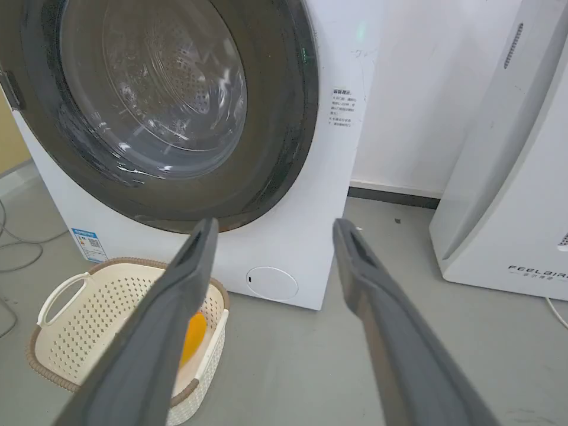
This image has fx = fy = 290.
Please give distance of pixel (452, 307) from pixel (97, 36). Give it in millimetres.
Roughly 883 millimetres.
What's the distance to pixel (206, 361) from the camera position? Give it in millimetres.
Looks like 415 millimetres.
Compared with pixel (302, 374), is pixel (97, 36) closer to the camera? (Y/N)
Y
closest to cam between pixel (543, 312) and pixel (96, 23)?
Pixel (96, 23) sits closer.
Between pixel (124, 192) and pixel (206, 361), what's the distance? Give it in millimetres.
Estimated: 321 millimetres.
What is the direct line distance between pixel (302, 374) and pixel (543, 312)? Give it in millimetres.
Around 597 millimetres, point to point.
